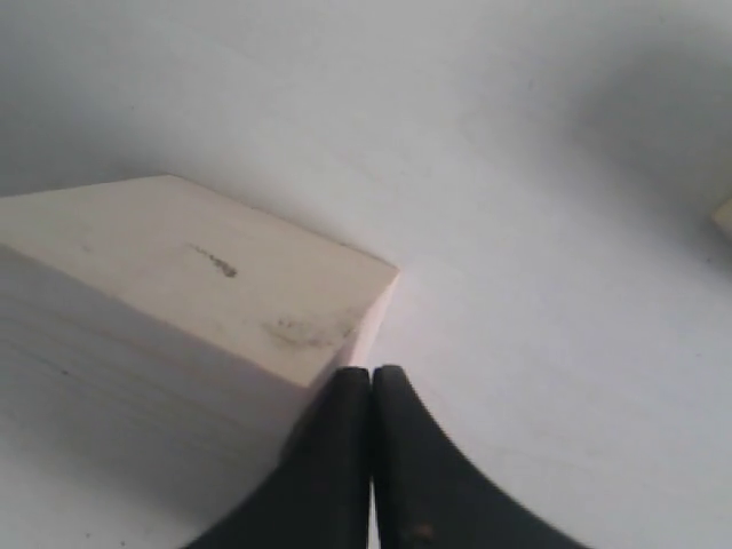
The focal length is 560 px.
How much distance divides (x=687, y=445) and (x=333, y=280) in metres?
0.109

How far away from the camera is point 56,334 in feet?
0.342

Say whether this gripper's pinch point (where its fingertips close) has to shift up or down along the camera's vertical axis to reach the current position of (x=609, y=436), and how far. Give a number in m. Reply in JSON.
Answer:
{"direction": "down", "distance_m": 0.019}

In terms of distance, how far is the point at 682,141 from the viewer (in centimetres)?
14.2

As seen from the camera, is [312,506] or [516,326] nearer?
[312,506]

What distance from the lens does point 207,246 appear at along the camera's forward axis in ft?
0.441

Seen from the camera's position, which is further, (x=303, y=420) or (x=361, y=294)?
(x=361, y=294)

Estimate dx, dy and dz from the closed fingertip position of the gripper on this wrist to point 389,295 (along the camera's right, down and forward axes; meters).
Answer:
(0.006, -0.021, 0.045)

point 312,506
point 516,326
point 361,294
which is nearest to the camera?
point 312,506

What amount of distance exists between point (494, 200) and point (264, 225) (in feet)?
0.216

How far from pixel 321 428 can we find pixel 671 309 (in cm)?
10.8

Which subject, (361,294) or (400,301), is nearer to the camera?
(361,294)

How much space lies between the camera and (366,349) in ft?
0.532

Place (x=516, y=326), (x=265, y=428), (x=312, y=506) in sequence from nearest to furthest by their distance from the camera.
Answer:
(x=312, y=506)
(x=265, y=428)
(x=516, y=326)

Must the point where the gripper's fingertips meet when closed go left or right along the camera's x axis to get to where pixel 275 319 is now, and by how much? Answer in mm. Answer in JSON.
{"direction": "left", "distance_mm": 19}

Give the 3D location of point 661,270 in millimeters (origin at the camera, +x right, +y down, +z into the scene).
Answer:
(78, 5, 150)

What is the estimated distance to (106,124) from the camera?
18.4 cm

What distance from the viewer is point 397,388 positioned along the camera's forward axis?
104 mm

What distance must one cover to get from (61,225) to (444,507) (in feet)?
0.309

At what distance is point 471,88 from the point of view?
0.499ft

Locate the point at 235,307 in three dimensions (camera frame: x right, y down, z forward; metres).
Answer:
(-0.025, 0.011, 0.111)

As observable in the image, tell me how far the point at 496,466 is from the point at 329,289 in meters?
0.084

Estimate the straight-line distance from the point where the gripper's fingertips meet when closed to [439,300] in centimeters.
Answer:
5.5

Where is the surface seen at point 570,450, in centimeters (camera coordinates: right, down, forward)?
(6.1, 5.8, 16.7)

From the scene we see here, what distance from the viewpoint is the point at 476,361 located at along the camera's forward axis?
16.9 centimetres

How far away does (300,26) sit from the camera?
0.526 feet

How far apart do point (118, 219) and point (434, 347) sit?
3.75 inches
